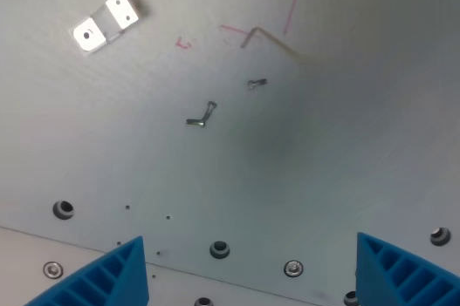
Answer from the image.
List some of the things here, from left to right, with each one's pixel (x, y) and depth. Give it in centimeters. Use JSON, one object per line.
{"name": "metal screw", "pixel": [51, 269], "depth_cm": 48.0}
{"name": "black rubber grommet", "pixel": [64, 210], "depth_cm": 46.0}
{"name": "metal screw", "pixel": [212, 105], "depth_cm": 42.6}
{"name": "black rubber grommet", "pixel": [219, 249], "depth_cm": 47.4}
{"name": "metal screw", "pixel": [251, 85], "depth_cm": 42.1}
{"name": "metal screw", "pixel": [293, 268], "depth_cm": 48.2}
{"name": "black rubber grommet", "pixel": [441, 236], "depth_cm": 47.4}

